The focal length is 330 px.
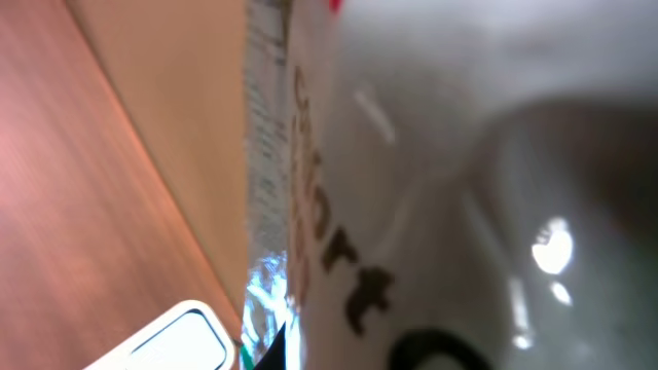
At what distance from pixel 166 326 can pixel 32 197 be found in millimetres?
212

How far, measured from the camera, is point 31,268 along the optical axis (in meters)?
0.340

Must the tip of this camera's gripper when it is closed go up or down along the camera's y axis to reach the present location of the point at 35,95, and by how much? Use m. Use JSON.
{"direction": "up", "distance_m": 0.149}

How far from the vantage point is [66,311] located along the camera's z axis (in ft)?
1.131

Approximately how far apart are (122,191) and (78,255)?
0.336 feet

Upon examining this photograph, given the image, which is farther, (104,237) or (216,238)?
(216,238)

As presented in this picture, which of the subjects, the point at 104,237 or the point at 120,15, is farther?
the point at 120,15

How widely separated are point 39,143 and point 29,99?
0.065 m

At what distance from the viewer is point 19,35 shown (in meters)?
0.443

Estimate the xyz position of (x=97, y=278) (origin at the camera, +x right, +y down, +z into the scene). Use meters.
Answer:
(-0.263, 0.108, 0.380)

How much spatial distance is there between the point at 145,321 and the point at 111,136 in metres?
0.263

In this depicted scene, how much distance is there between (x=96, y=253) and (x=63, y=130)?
6.73 inches

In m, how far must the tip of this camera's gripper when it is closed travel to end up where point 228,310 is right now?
0.442

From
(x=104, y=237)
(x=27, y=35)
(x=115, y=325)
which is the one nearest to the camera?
(x=115, y=325)

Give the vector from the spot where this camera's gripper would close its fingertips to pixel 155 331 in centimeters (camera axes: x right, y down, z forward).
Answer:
(-17.0, 11.2, 23.6)

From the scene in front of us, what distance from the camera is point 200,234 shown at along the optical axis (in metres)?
0.497

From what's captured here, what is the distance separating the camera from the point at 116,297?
0.386 metres

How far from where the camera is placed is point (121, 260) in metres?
0.408

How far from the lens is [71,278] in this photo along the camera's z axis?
1.186 ft

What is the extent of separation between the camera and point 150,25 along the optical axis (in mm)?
454

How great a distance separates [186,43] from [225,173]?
175 mm

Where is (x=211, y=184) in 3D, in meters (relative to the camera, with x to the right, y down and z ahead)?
(-0.160, 0.000, 0.465)

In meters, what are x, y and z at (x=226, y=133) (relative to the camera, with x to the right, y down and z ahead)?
(-0.128, -0.066, 0.432)

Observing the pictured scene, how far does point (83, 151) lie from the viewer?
0.436 m

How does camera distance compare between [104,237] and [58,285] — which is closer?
[58,285]

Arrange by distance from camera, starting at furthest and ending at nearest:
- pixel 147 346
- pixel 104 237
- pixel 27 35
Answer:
pixel 27 35 > pixel 104 237 > pixel 147 346
